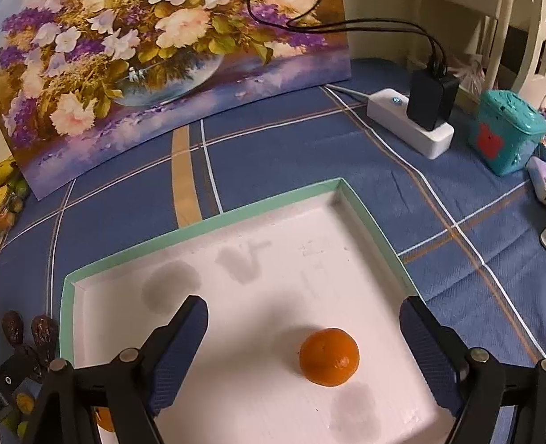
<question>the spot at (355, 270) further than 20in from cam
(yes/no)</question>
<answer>No</answer>
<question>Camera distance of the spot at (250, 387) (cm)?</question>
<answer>It's roughly 16.8cm from the lens.</answer>
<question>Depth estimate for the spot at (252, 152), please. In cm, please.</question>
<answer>Its depth is about 30.8cm.</answer>
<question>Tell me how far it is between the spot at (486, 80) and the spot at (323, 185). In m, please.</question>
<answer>That's roughly 0.369m.</answer>
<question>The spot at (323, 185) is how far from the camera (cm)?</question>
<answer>Around 23.2cm.</answer>
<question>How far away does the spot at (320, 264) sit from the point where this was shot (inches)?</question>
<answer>Roughly 8.6in.</answer>
